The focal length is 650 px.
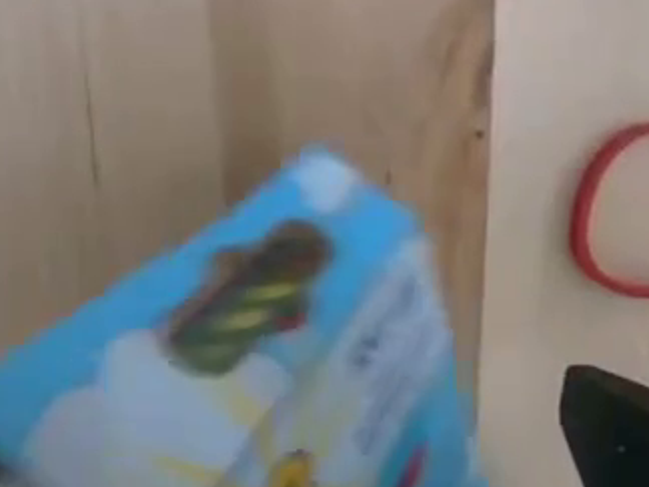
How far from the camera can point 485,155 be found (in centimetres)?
11.3

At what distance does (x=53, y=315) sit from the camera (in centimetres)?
11.2

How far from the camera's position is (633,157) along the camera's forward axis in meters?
0.115

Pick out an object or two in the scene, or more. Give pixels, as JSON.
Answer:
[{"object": "green-blue packet", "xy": [239, 453]}]

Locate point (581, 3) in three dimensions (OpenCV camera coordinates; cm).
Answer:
(4.1, -3.8, 10.8)

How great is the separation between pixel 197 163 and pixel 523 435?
0.268ft

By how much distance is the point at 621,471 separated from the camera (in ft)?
0.303

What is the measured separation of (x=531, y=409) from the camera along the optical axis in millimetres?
126

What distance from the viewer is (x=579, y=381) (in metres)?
0.105

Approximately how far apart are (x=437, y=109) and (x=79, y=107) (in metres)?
0.059

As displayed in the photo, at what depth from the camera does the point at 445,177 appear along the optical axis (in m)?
0.113

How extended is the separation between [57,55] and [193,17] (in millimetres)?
22

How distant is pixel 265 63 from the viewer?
105 mm

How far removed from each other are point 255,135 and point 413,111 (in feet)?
0.087

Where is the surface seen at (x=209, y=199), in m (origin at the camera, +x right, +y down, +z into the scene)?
(-0.020, -0.007, 0.110)
